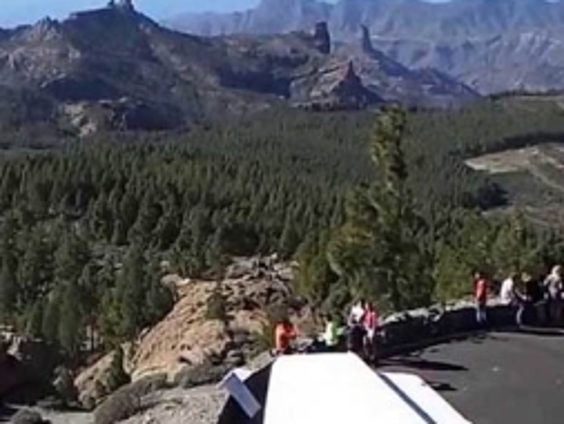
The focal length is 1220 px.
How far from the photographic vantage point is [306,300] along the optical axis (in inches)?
2004

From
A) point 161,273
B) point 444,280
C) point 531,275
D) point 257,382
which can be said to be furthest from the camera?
point 161,273

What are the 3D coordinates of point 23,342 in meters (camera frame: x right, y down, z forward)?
(-8.27, 4.17, 38.48)

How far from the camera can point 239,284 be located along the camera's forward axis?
54.9 meters

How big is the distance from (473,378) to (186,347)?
19.2 meters

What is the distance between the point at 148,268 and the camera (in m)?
66.2

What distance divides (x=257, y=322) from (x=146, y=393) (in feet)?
51.7

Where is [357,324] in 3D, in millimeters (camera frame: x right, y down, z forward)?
(1630, 2450, 26789)

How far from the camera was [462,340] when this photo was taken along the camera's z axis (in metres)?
28.6

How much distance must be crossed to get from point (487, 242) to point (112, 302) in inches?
719

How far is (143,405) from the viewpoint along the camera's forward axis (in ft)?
96.3

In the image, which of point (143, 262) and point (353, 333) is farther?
point (143, 262)

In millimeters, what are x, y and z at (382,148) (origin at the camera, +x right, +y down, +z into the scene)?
(3244, -2062, 40824)

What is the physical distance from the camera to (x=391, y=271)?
40.0 m

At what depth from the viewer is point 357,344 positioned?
87.8 ft

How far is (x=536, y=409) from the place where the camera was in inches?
940

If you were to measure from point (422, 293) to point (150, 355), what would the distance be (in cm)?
1065

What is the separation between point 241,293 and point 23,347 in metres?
15.4

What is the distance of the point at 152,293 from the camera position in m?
57.8

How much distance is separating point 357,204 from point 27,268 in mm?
35325

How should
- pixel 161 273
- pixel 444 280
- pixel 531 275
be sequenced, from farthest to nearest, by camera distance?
pixel 161 273, pixel 444 280, pixel 531 275

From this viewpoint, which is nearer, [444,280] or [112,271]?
[444,280]

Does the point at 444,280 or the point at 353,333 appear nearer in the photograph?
the point at 353,333
